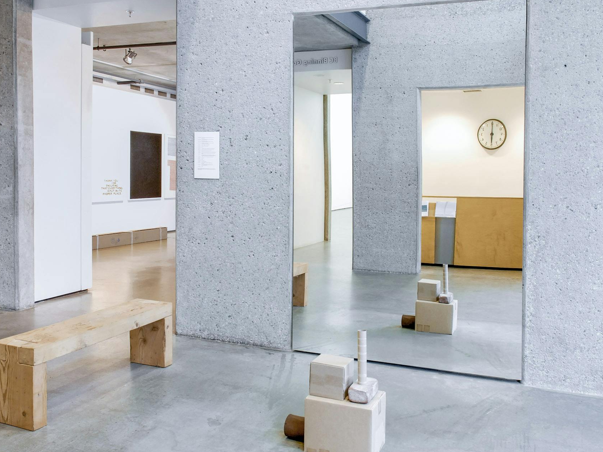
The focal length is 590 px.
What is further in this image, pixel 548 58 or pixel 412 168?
pixel 412 168

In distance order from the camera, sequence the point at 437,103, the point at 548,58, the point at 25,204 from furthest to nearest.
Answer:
the point at 25,204 > the point at 437,103 > the point at 548,58

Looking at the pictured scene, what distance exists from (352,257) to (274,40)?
181 centimetres

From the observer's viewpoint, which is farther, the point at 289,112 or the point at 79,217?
the point at 79,217

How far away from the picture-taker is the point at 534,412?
3368 mm

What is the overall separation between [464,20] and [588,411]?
262cm

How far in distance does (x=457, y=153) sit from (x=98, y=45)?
805 cm

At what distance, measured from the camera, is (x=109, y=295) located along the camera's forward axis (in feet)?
21.3

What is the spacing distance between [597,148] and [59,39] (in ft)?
16.7

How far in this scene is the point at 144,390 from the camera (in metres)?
3.62

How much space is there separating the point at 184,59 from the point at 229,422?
2903mm

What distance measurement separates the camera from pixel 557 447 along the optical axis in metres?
2.93

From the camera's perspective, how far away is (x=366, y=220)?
15.3 feet

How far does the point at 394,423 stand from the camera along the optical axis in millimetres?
3174

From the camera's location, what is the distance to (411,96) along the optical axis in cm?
449

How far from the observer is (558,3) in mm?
3645

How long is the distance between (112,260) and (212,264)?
5.17 m

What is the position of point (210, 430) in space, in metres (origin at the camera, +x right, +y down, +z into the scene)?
(-0.47, 1.07, 3.07)

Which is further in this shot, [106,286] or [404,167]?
[106,286]

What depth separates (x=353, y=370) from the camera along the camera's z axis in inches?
120

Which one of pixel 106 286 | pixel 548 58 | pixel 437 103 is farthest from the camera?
pixel 106 286

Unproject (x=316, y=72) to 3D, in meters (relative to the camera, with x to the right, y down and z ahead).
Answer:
(0.12, -1.22, 4.69)

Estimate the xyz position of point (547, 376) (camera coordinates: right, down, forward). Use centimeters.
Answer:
(156, 96, 376)
